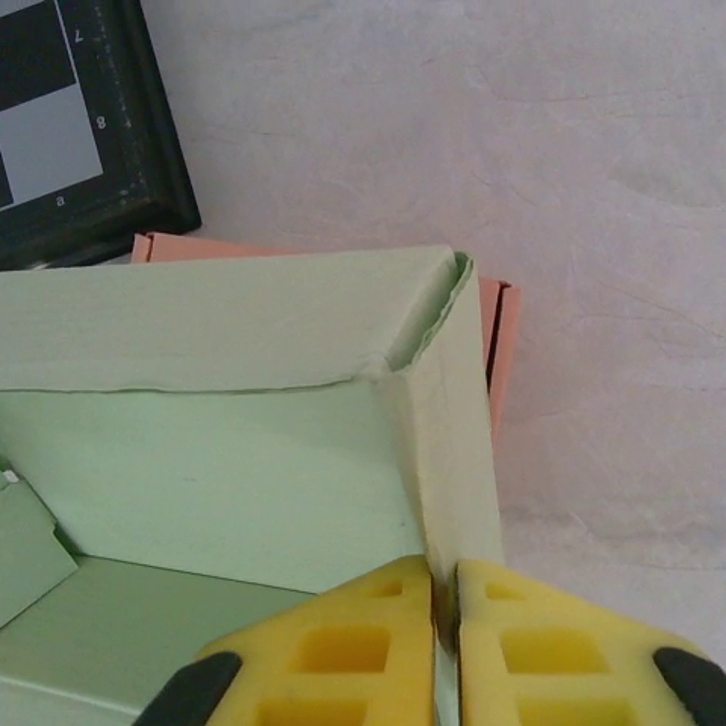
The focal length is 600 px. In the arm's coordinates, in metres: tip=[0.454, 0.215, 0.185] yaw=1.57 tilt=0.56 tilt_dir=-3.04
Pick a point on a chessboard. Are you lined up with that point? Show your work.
Chessboard: at (50, 123)
Where the gripper would land: (469, 485)
Error right in the image: about -0.170 m
Error up in the image: about 0.153 m
Image right, in the arm's axes = (cos(yaw), sin(yaw)) = (cos(1.57), sin(1.57)) = (0.001, 1.000)
Image up, in the arm's axes = (-sin(yaw), cos(yaw)) = (-1.000, 0.001)
Move = error right * image right + error up * image up = -0.170 * (0.001, 1.000) + 0.153 * (-1.000, 0.001) = (-0.153, -0.170) m
New position = tip + move = (0.454, 0.215) + (-0.153, -0.170) = (0.301, 0.045) m
Distance to move = sqrt((-0.153)^2 + (-0.170)^2) = 0.229 m
Lined up (within 0.02 m)? 0.229 >= 0.02, so no
